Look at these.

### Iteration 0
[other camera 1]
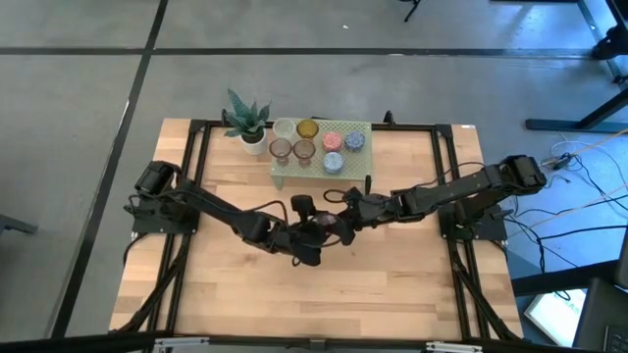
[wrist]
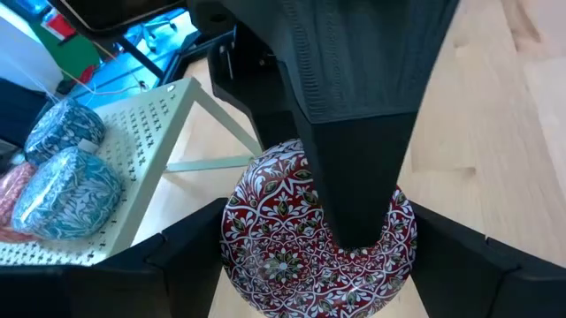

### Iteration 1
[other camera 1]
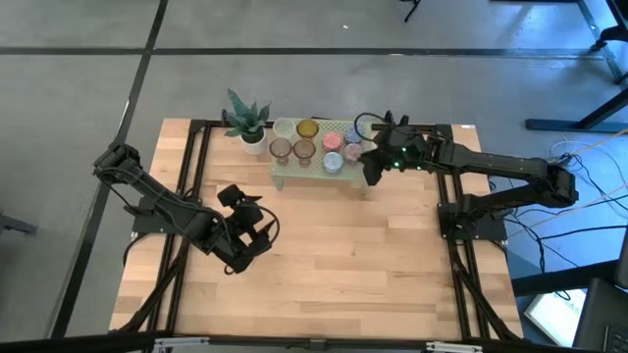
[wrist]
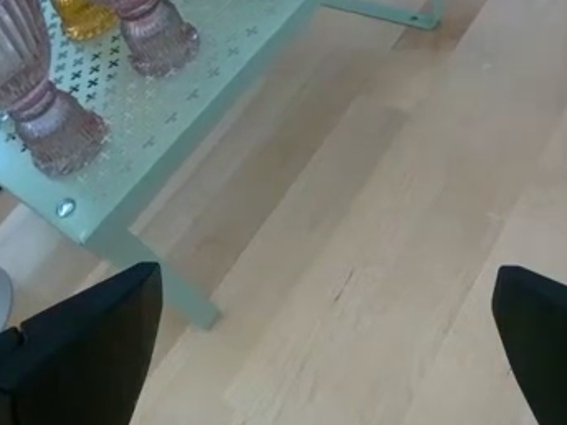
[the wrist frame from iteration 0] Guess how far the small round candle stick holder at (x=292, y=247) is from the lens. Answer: 0.09 meters
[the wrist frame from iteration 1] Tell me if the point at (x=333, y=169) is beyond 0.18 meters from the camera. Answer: yes
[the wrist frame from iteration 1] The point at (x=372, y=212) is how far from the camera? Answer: 0.36 meters
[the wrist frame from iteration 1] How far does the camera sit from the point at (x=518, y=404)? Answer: 0.28 meters
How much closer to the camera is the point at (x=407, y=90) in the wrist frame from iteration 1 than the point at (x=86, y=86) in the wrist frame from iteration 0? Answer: 3.39 meters
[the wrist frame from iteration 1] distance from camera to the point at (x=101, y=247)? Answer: 0.24 meters
